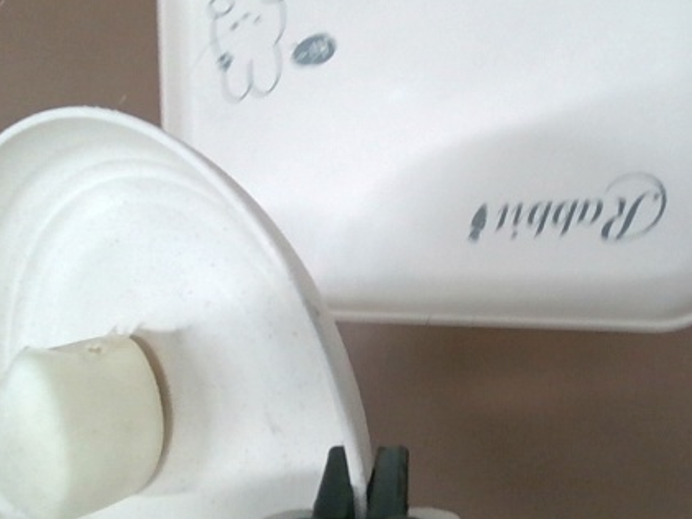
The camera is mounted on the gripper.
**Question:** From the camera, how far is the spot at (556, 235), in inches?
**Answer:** That's 10.7 inches.

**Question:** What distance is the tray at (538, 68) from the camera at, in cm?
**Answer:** 27.4 centimeters, roughly.

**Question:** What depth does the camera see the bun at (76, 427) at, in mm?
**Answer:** 195 millimeters.

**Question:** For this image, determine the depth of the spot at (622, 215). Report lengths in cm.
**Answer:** 25.6 centimeters, roughly.

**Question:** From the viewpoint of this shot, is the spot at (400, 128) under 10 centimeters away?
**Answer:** nope

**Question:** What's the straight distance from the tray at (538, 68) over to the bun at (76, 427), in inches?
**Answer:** Somewhere around 8.9 inches.

